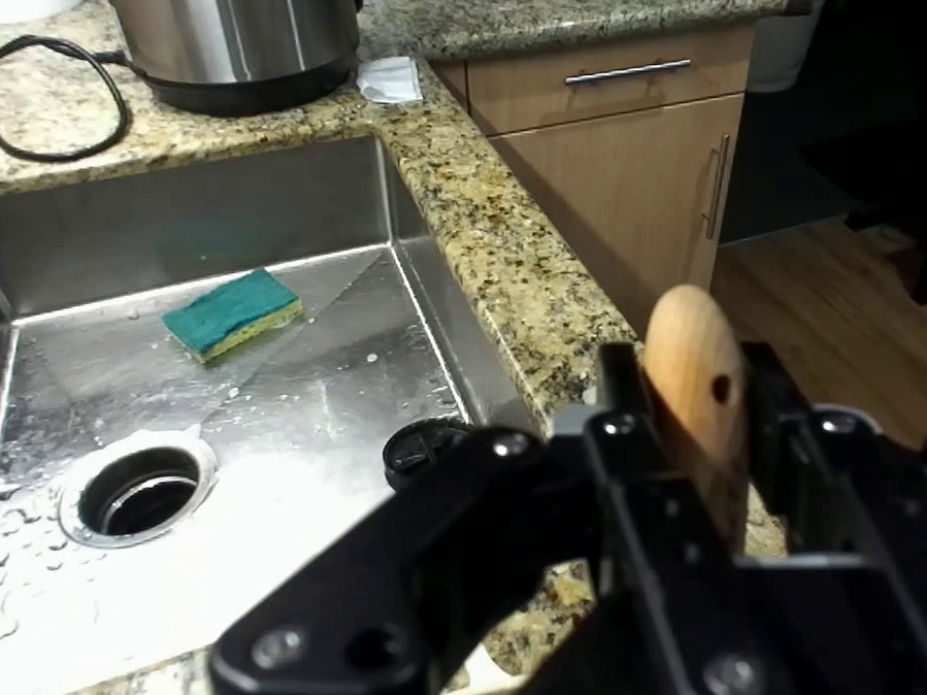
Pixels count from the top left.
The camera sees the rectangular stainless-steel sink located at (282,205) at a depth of 0.786 m.
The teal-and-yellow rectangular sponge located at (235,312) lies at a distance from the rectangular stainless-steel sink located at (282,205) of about 0.124 m.
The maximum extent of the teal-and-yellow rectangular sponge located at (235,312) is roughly 0.112 m.
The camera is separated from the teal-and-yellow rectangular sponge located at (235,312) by 0.743 m.
